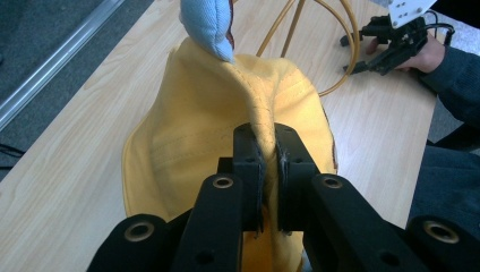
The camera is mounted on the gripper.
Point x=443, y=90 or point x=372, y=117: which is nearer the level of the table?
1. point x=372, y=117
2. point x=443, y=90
1. point x=372, y=117
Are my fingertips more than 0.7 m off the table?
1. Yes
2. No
2. No
